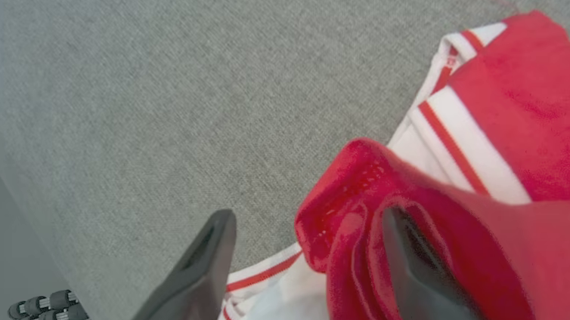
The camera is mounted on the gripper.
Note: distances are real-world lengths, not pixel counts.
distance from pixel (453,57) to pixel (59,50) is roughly 224 millimetres
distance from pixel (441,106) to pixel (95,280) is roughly 205 millimetres
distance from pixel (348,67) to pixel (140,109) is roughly 112 millimetres
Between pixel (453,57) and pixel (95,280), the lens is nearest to pixel (453,57).
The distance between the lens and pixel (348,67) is 161 millimetres.
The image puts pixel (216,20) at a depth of 189 millimetres.
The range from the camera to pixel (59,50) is 233 millimetres.
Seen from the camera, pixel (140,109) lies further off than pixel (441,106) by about 74 millimetres.
